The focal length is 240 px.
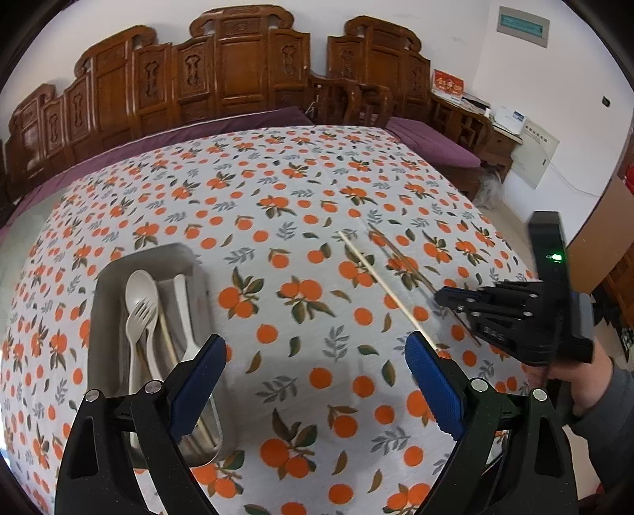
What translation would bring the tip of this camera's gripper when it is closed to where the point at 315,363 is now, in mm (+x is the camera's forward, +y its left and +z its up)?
(86, 1, -53)

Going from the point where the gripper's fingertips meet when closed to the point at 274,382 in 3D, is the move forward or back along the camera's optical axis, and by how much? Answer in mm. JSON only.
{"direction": "forward", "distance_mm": 71}

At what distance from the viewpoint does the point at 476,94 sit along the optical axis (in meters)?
1.238

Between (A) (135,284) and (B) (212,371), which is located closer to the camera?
(B) (212,371)

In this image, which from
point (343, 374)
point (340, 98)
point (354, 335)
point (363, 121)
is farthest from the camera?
point (363, 121)

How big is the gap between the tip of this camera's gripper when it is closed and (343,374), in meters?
0.106

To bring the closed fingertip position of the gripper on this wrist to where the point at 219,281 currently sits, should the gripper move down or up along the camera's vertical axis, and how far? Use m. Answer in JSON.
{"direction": "up", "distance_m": 0.022}

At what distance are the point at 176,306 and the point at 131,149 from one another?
103.6 centimetres

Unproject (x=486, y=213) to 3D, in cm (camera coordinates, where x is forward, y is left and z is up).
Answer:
(137.8, -119.1, 39.5)

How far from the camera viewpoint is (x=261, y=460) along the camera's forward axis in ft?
0.506

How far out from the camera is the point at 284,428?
0.575ft

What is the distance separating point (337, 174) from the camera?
17.11 inches

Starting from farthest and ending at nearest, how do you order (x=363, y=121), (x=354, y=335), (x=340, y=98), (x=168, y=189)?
(x=363, y=121) → (x=340, y=98) → (x=168, y=189) → (x=354, y=335)

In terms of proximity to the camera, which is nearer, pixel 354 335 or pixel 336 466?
pixel 336 466

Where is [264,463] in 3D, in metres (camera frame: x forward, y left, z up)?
(0.153, 0.043, -0.162)

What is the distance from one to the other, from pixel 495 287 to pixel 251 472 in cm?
30.3

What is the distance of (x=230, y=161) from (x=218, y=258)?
10.48 inches

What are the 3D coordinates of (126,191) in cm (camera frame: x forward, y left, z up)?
(36.8, 39.0, 16.0)

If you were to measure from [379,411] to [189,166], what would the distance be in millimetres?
523

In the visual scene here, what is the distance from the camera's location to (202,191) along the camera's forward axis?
0.370 meters

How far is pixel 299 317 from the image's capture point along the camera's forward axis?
245 mm

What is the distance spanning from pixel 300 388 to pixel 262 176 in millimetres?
354

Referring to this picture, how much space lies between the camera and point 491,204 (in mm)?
1395

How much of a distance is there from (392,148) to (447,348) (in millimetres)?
529

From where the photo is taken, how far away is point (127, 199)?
0.352 m

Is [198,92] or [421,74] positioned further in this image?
[421,74]

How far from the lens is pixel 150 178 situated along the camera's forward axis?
396mm
